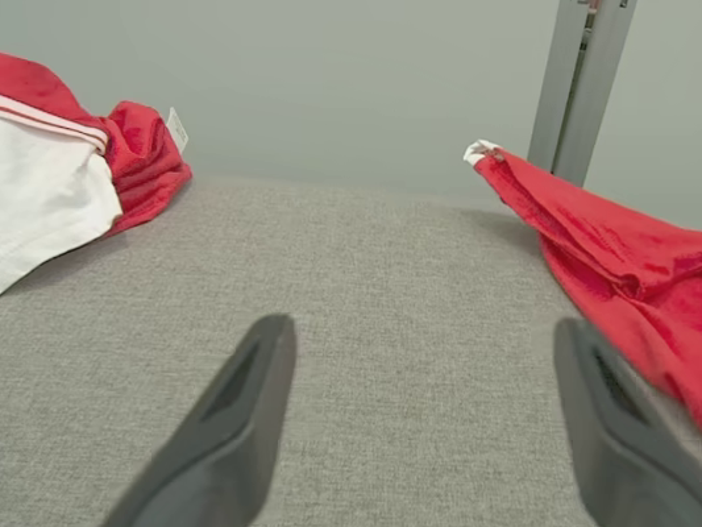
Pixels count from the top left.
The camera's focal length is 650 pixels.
Prompt: From where this photo was taken, how far away is the spot at pixel (441, 241)? (Unit: millimetres)
Response: 384 mm.

Prompt: Let me know the depth of the spot at pixel (340, 91). (Unit: millimetres)
Response: 730 mm.

Prompt: In the actual world, the spot at pixel (441, 241) is how far from the spot at pixel (340, 91)? (Unit: millimetres)
Response: 394 mm.

Prompt: What's the camera depth reading for the spot at pixel (157, 428)? (Unit: millimetres)
Response: 246 mm.

Prompt: depth check: the spot at pixel (379, 393) vs the spot at pixel (615, 402), which is farther
Response: The spot at pixel (379, 393).

Prompt: Checking: how far is the spot at pixel (547, 67) from my camera right now? (Unit: millimetres)
Response: 699 mm.

Prompt: Determine whether the spot at pixel (485, 74) is positioned at a distance of less than 500 mm from the camera. True or false?
Response: False.

Prompt: Can you measure the spot at pixel (379, 393) to the spot at pixel (547, 67)? (Unit: millimetres)
Response: 549 mm.

